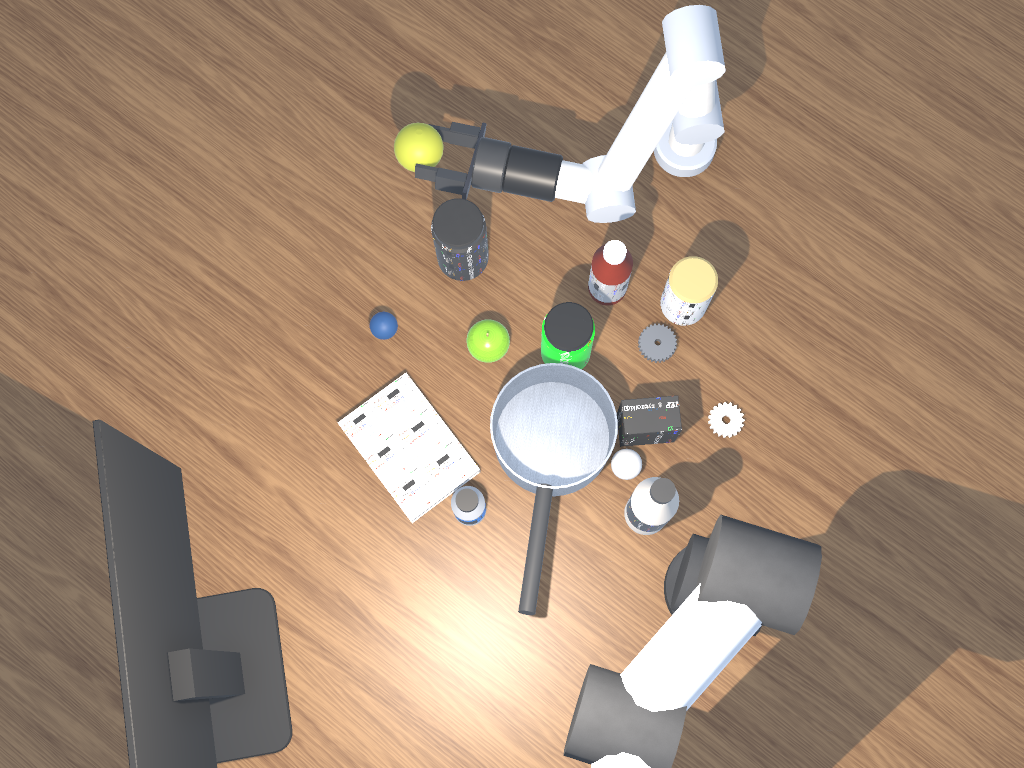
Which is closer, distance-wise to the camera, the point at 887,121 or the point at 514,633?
the point at 514,633

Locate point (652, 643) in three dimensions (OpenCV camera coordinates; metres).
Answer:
(0.154, 0.284, 1.421)

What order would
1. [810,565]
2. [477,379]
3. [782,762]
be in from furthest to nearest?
1. [477,379]
2. [782,762]
3. [810,565]

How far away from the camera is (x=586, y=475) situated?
1.80 m

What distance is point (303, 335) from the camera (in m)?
1.86

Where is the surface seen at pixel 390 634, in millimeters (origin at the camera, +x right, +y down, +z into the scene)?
(-165, 340, 1763)

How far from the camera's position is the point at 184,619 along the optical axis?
1592mm

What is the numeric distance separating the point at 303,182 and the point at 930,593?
3.480 ft

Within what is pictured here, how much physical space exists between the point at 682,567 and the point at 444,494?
0.34m

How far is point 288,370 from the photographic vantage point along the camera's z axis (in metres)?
1.84

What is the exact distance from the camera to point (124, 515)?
141.3cm

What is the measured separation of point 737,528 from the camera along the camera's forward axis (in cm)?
140.1

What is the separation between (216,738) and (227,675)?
5.03 inches

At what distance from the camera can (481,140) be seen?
178.5cm

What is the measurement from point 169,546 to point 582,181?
0.73 metres

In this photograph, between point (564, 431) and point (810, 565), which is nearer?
point (810, 565)

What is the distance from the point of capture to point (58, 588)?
1781 millimetres
